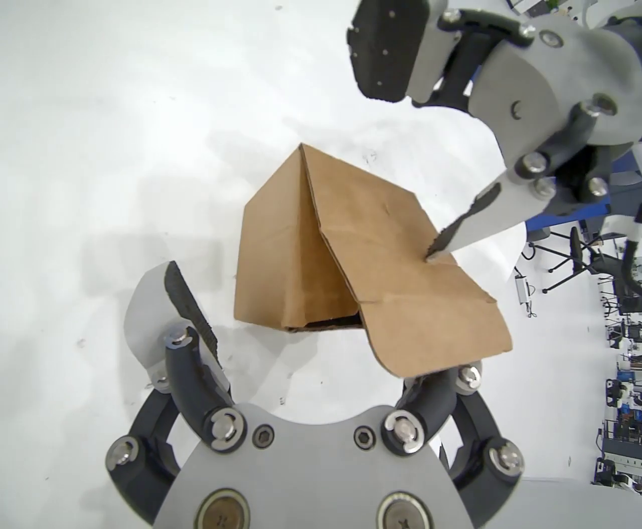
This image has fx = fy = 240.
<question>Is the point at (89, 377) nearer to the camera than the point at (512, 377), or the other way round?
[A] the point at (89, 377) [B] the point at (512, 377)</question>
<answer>A</answer>
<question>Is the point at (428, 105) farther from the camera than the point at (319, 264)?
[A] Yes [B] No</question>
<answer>A</answer>
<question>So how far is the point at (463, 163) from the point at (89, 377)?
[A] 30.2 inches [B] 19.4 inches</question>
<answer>B</answer>
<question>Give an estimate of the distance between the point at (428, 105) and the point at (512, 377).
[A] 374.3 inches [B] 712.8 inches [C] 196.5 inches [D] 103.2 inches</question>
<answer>D</answer>
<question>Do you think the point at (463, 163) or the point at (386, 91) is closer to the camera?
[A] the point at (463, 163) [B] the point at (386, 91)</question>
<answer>B</answer>
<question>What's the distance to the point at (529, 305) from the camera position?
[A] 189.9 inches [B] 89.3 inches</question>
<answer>B</answer>
